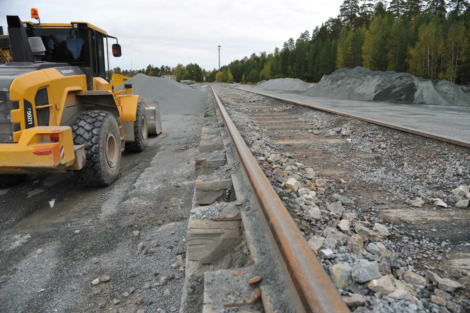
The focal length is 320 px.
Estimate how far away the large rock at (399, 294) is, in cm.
141.3
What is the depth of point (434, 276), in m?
1.649
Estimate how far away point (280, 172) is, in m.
3.344
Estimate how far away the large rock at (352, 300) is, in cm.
137.1
